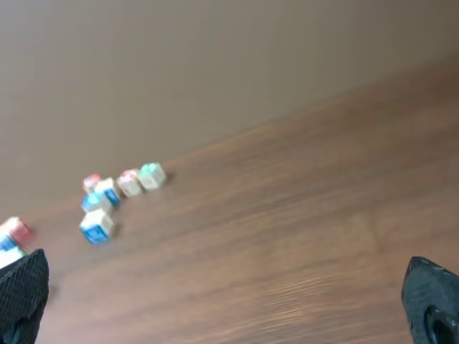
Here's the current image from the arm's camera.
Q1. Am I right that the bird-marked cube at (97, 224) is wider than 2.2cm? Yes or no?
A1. Yes

